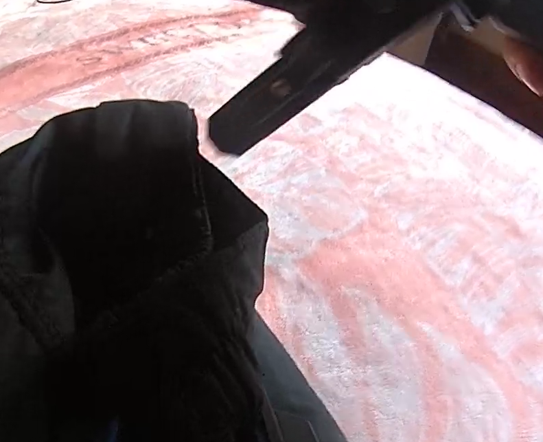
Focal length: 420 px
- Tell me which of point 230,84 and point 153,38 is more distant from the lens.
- Point 153,38.
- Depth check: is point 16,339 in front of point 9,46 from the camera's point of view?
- Yes.
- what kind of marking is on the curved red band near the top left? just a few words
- faded lettering
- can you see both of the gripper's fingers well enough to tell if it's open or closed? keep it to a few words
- no, can't tell from here
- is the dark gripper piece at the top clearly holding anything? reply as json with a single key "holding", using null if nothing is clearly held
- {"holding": null}
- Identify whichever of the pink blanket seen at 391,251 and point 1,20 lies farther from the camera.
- Point 1,20.
